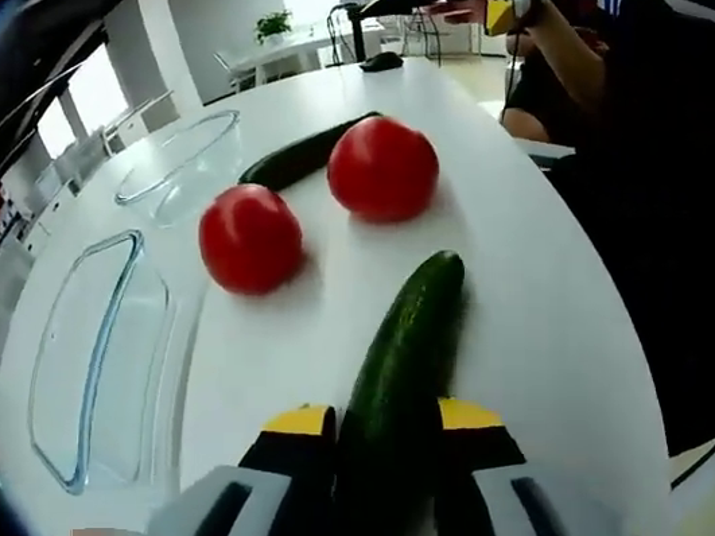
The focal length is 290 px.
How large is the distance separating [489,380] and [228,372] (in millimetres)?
152

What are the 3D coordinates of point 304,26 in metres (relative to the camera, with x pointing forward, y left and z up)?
(1.921, 0.557, 2.247)

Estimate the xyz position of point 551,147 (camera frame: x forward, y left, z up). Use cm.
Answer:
(36.5, -32.1, 20.4)

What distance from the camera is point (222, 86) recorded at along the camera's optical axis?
3556 mm

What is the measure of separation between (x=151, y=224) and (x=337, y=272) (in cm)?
27.6

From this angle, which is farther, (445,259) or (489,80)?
(489,80)

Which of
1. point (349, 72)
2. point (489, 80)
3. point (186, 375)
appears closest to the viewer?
point (186, 375)

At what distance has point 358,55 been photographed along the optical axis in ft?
2.576

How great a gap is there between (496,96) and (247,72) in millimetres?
2290

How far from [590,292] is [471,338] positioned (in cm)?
9.1

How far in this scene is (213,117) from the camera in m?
0.303

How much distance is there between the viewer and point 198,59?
3083mm

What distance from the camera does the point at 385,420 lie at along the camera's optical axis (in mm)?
91

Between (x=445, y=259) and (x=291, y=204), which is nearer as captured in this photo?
(x=445, y=259)

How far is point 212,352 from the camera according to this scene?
0.168 meters

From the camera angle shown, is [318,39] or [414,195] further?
[318,39]

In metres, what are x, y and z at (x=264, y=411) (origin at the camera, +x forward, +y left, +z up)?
(0.140, 0.054, -0.080)

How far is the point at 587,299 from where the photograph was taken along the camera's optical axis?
13.8cm

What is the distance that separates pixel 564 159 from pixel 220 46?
4.790 meters

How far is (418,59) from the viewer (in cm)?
53.6

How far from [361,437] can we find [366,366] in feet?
0.101

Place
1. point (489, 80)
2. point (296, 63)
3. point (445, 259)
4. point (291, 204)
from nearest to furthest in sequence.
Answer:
point (445, 259) → point (291, 204) → point (296, 63) → point (489, 80)

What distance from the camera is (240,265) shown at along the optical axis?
15.6 cm
